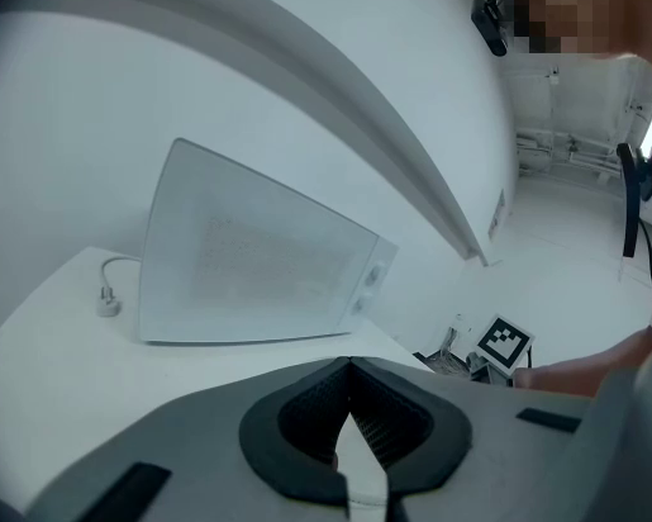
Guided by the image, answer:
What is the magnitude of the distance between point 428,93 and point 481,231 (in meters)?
1.406

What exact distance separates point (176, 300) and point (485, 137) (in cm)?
181.5

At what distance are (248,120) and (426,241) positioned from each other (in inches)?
48.48

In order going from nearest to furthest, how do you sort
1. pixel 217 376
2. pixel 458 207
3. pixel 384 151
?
1. pixel 217 376
2. pixel 384 151
3. pixel 458 207

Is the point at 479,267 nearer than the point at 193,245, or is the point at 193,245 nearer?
the point at 193,245

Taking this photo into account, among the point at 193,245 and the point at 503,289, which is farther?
the point at 503,289

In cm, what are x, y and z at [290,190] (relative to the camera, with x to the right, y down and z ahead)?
(-4.7, -9.2, 24.3)

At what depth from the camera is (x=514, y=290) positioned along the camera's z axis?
1.754m

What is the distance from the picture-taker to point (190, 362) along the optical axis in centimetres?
21.6

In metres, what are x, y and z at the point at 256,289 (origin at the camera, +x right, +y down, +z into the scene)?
(-0.100, 0.041, 0.269)

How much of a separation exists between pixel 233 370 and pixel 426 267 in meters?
1.444

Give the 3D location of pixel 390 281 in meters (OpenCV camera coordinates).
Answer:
(0.406, 0.133, 1.156)

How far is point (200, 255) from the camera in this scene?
208mm

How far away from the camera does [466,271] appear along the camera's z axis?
75.56 inches

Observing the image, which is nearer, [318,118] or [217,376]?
[217,376]

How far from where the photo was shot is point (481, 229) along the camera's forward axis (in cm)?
143.1

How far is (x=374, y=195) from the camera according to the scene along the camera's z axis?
85.5cm

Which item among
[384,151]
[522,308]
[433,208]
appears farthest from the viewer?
[522,308]

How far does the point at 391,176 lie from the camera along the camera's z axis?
2.868 feet

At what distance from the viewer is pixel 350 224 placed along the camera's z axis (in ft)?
1.070

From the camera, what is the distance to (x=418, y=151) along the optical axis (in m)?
0.729

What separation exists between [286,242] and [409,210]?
3.181 feet

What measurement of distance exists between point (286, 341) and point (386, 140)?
893 millimetres
